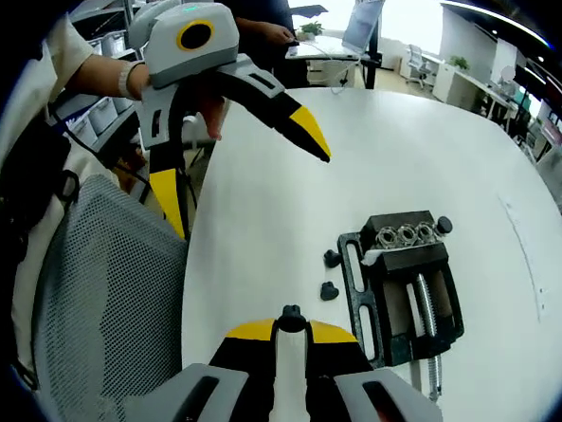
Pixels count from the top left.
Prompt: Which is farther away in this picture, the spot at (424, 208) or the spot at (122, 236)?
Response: The spot at (424, 208).

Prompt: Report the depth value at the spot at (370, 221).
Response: Approx. 18.8 cm.

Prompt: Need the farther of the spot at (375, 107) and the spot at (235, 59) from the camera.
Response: The spot at (375, 107).

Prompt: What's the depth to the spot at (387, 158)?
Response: Approx. 29.7 cm.

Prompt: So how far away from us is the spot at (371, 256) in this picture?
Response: Approx. 16.7 cm.

